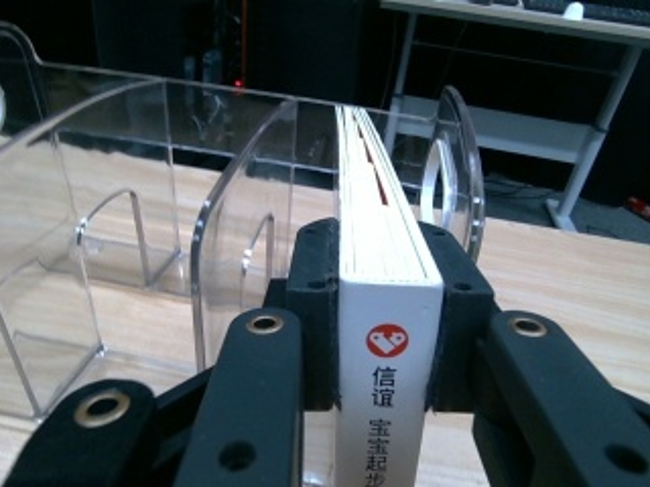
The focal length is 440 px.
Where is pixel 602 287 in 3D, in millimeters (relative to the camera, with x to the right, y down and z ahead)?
(212, 33, 332)

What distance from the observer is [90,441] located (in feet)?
0.17

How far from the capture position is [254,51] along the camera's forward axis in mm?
1520

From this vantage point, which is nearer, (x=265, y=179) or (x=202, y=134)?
(x=265, y=179)

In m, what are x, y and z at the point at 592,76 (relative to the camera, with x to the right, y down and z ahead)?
(0.934, -0.586, 1.513)

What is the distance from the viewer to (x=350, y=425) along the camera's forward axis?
0.08 m

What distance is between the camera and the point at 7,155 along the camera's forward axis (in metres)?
0.16

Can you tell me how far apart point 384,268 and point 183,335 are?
0.21 meters

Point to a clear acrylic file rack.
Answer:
[90,244]

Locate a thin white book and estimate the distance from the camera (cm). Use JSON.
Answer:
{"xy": [382, 274], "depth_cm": 7.4}

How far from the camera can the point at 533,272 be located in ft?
1.11

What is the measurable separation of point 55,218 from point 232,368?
0.17m

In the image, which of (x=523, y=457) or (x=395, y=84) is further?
(x=395, y=84)

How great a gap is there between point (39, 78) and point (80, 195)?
9.3 centimetres

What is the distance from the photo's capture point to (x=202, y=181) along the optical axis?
0.41 m

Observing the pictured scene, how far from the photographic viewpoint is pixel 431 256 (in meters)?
0.08

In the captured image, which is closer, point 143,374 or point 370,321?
point 370,321

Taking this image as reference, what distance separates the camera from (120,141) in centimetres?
23.2

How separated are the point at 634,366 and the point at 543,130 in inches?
61.26
